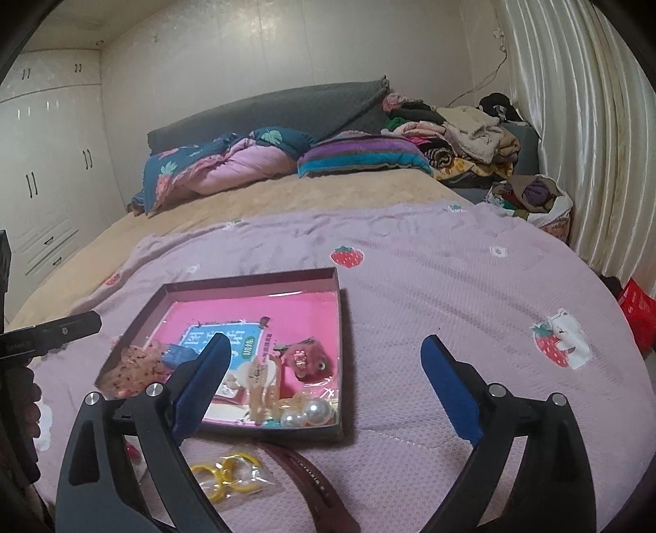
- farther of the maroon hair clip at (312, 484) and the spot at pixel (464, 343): The spot at pixel (464, 343)
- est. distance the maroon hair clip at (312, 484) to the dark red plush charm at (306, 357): 0.120 m
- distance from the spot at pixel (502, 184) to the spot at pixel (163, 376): 1.736 m
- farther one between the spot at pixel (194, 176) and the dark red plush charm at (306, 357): The spot at pixel (194, 176)
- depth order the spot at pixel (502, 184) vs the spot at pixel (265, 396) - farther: The spot at pixel (502, 184)
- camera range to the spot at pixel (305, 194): 0.848 m
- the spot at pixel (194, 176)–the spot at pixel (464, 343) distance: 1.315 m
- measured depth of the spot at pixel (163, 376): 0.232 m
